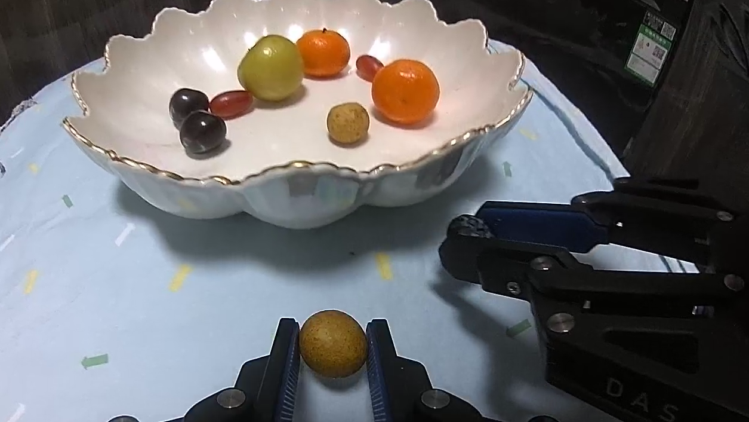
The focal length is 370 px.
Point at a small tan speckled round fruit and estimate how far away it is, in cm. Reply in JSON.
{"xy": [333, 342], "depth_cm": 10.9}
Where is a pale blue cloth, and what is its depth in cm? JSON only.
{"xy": [37, 309], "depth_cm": 14.6}
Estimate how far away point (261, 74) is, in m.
0.23
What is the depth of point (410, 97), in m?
0.22
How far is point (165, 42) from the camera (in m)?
0.25
